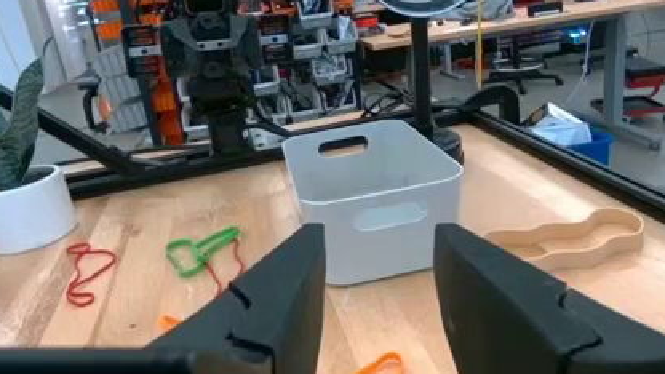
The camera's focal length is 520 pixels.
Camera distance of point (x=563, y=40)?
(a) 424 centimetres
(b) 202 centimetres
a
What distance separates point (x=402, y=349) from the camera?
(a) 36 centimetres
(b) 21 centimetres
a
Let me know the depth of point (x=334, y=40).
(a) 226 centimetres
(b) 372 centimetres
a
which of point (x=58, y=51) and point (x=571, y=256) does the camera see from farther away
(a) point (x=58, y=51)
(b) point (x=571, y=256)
a
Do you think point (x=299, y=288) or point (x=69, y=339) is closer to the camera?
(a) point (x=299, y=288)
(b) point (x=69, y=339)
a
